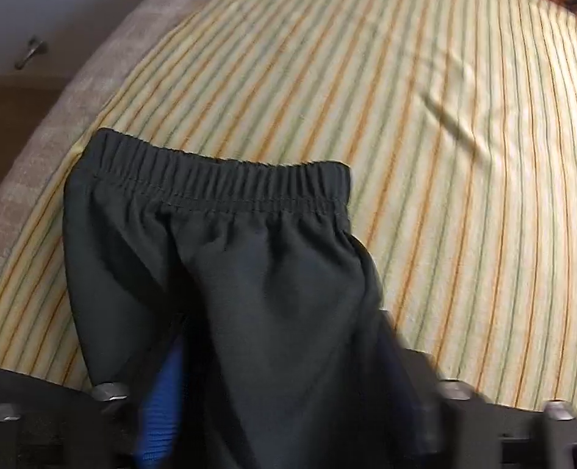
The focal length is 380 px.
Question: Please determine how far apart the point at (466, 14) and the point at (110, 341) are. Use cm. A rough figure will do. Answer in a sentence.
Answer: The distance separating the point at (466, 14) and the point at (110, 341) is roughly 25 centimeters.

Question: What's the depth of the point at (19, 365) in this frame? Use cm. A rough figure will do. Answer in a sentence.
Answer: The distance from the camera to the point at (19, 365) is 11 centimeters.

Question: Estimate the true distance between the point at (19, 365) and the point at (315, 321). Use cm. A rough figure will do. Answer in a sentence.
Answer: The estimated distance from the point at (315, 321) to the point at (19, 365) is 12 centimeters.

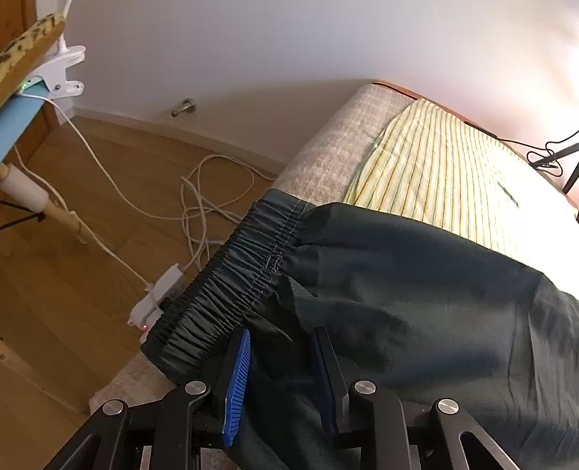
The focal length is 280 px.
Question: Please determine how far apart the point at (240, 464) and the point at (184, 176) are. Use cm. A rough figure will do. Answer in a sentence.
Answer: The distance separating the point at (240, 464) and the point at (184, 176) is roughly 76 centimeters.

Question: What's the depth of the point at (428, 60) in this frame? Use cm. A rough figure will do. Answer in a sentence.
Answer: The distance from the camera to the point at (428, 60) is 41 centimeters.

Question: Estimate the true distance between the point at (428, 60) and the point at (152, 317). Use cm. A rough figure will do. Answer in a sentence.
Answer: The estimated distance from the point at (152, 317) to the point at (428, 60) is 70 centimeters.

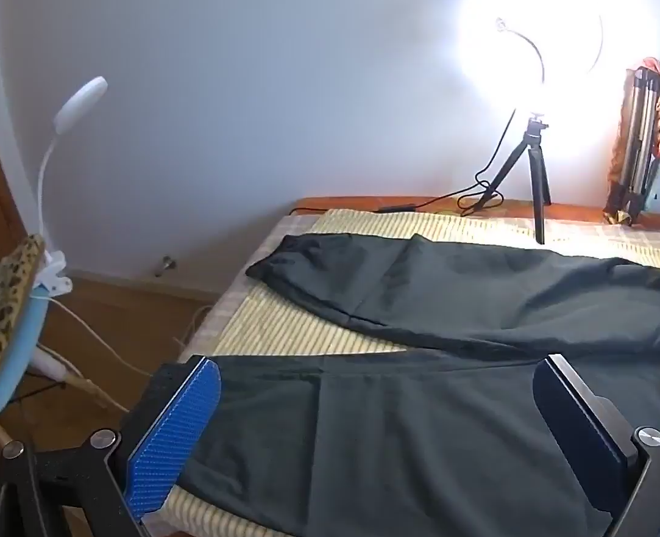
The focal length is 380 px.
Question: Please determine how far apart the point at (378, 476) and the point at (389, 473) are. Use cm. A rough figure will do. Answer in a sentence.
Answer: The distance separating the point at (378, 476) and the point at (389, 473) is roughly 1 centimeter.

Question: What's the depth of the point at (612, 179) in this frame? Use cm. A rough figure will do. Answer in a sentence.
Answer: The distance from the camera to the point at (612, 179) is 55 centimeters.

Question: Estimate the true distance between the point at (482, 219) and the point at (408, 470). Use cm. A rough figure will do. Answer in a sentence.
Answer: The estimated distance from the point at (408, 470) to the point at (482, 219) is 44 centimeters.

